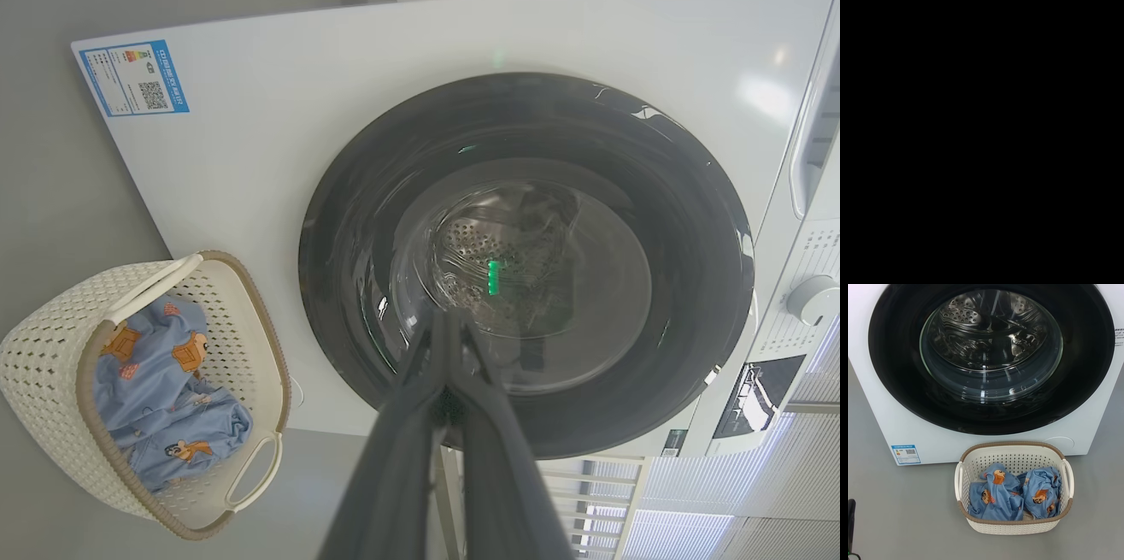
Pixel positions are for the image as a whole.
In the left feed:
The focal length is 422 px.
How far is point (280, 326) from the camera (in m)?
0.549
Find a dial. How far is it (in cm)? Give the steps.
Location: (815, 298)
Opposite edges: (800, 319), (835, 280)
Size in the image = sqrt((835 - 800)^2 + (319 - 280)^2) = 52 px
True size ≈ 5.1 cm
Distance = focal length * true size / size in the image = 422 * 5.1 / 52 = 41.4 cm
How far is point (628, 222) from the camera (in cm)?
41.7
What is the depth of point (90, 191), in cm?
42.9
